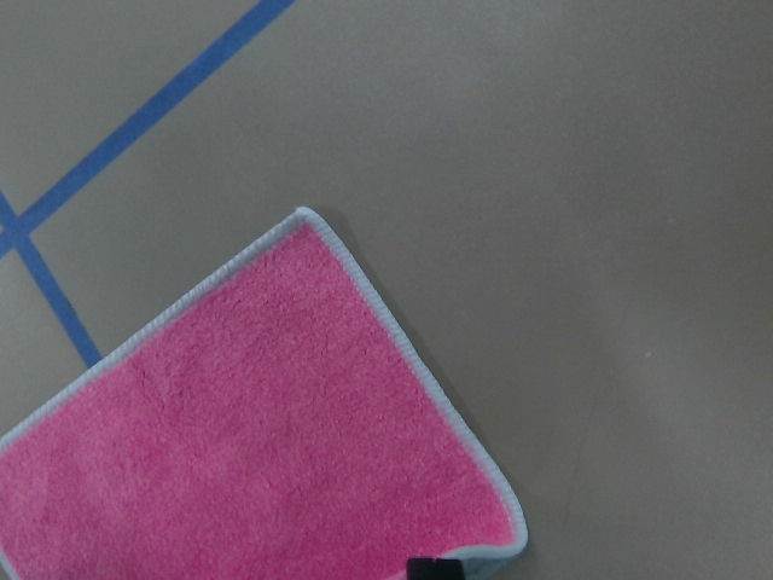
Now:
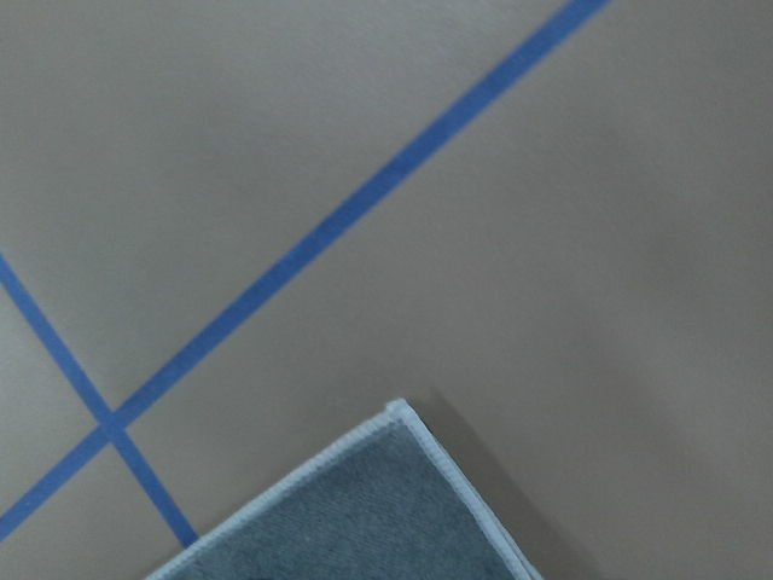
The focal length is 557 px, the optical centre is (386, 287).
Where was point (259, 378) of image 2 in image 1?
[162, 185]
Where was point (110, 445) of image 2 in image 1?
[13, 251]
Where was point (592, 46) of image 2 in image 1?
out of view
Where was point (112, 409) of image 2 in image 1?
[17, 214]
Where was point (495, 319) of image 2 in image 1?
[389, 130]
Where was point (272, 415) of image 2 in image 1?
[172, 221]
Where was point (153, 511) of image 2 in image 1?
[52, 317]
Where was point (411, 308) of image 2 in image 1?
[311, 118]
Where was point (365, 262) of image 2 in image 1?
[271, 71]
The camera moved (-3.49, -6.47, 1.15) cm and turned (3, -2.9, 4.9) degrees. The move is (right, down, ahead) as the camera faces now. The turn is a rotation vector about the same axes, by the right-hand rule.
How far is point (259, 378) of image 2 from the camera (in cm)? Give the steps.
In image 1: (162, 185)
Lens distortion: small
Without the rotation = (162, 185) rotated by (-3, 2.9, -4.9) degrees = (189, 234)
Disparity in y = 234 - 378 = -144 px
Pixels from centre = 234 - 287 = -53 px
Depth = (focal length * move down - pixels from centre * move ahead) / disparity = (557 * (-6.47) - (-53) * 1.15) / (-144) = (-3603.79 - (-60.95)) / (-144) = -3542.84 / (-144) = 24.6 cm
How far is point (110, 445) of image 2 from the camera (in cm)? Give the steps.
In image 1: (13, 251)
Lens distortion: small
Without the rotation = (13, 251) rotated by (-3, 2.9, -4.9) degrees = (52, 311)
Disparity in y = 311 - 445 = -134 px
Pixels from centre = 311 - 287 = 24 px
Depth = (focal length * move down - pixels from centre * move ahead) / disparity = (557 * (-6.47) - 24 * 1.15) / (-134) = (-3603.79 - 27.6) / (-134) = -3631.39 / (-134) = 27.1 cm
